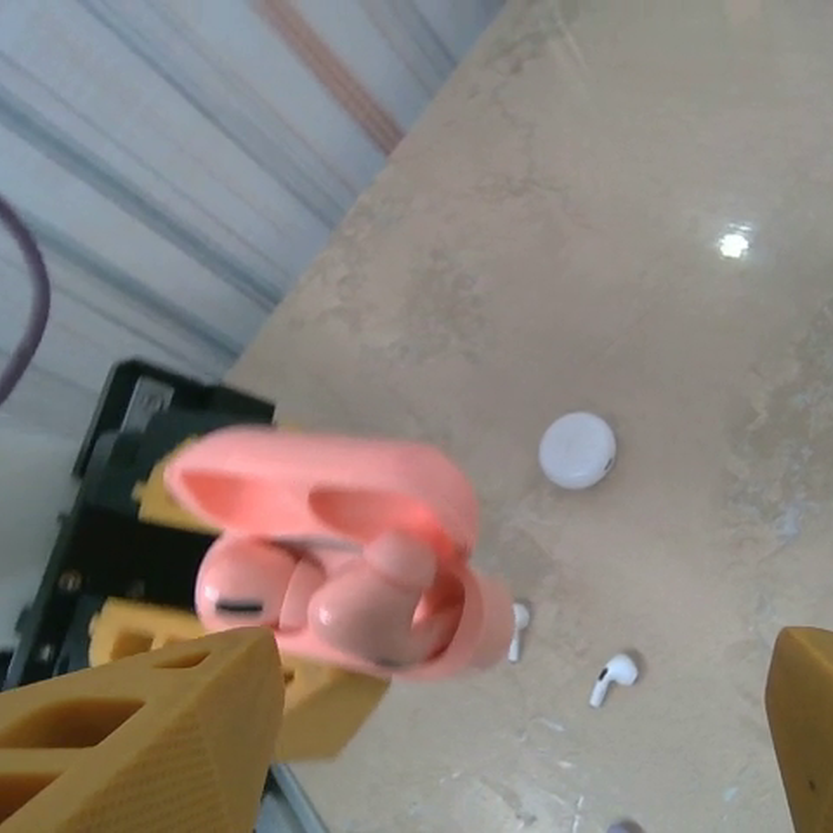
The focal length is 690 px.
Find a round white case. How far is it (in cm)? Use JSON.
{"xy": [577, 452], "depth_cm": 41.9}
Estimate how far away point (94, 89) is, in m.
0.58
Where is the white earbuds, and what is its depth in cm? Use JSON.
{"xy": [615, 674], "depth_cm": 35.8}
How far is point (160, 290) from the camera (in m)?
0.68
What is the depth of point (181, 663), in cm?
8.1
